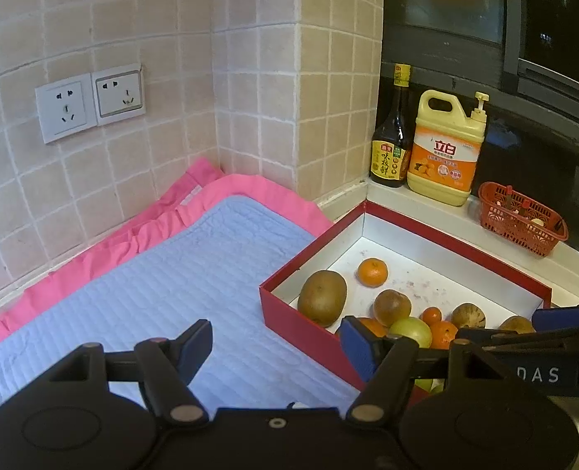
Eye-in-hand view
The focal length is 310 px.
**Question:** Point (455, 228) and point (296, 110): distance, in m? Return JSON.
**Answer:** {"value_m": 0.396}

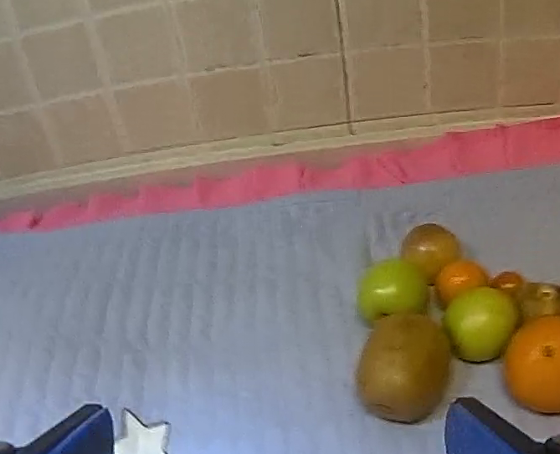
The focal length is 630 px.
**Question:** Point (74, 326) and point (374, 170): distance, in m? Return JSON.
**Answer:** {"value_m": 0.297}

